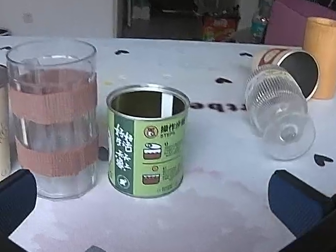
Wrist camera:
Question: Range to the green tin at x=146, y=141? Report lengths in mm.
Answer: 299

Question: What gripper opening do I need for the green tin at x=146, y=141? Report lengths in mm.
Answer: 66

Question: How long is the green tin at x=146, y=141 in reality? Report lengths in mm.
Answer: 105

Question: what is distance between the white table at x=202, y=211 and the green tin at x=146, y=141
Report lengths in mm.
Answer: 81

